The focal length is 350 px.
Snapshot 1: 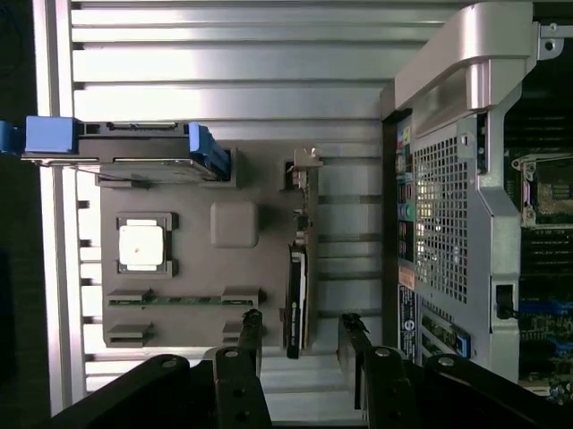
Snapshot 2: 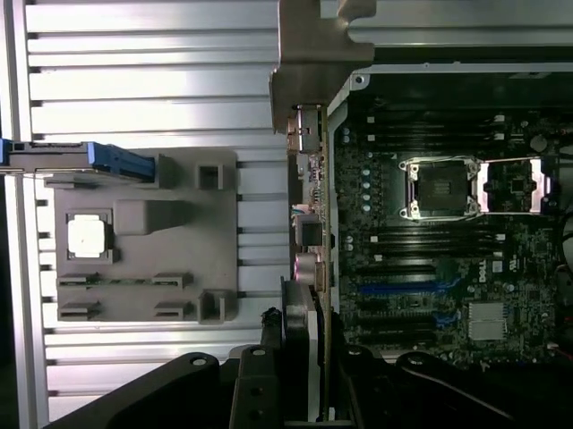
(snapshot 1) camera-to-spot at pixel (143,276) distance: 342mm
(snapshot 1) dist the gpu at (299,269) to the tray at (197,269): 125mm
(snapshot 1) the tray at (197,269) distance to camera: 356mm
